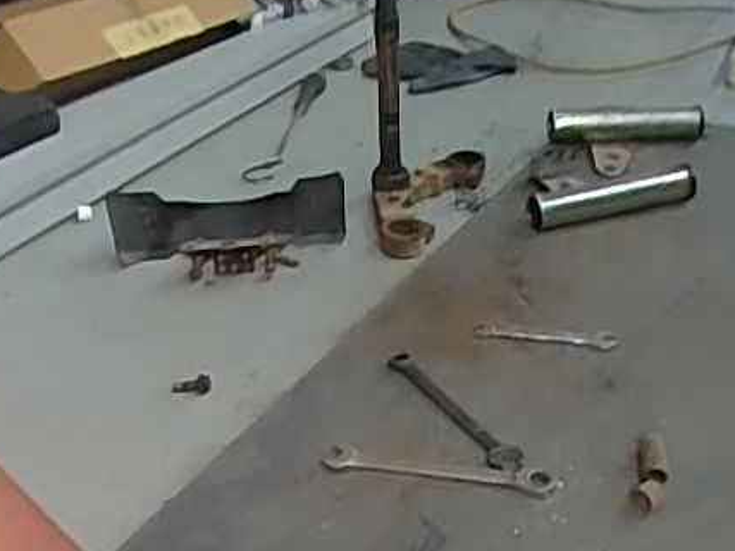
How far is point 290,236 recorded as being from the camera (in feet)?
3.360

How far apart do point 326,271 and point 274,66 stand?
18.77 inches

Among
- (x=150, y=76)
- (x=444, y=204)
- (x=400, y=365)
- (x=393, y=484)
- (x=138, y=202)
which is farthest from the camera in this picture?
(x=150, y=76)

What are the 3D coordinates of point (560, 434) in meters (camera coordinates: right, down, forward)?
(0.153, 0.126, 0.758)

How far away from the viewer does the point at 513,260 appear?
967 millimetres

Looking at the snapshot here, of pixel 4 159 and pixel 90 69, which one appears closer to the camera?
pixel 4 159

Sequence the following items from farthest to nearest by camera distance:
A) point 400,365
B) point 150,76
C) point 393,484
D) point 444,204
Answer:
point 150,76 → point 444,204 → point 400,365 → point 393,484

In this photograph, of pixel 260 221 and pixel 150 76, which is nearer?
pixel 260 221

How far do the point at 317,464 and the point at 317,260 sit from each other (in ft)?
1.094

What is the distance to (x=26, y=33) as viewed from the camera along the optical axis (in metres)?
1.126

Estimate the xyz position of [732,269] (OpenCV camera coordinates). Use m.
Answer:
(0.354, -0.006, 0.927)

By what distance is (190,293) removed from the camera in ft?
3.212

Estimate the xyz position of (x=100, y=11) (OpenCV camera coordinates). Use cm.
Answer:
(-32.9, -32.6, 119.6)

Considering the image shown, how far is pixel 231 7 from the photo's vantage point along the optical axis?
1314 millimetres

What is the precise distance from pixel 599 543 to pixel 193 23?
87.4 cm

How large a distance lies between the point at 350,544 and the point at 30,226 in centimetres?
58.5

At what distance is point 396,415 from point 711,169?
0.587 meters

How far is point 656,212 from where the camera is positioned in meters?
1.046

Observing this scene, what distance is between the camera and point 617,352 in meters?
0.838

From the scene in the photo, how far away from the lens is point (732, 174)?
3.672 feet

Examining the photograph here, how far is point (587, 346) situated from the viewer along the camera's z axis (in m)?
0.837

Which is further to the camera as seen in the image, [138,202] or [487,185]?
[487,185]

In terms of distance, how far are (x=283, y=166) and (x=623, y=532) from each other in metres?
0.674
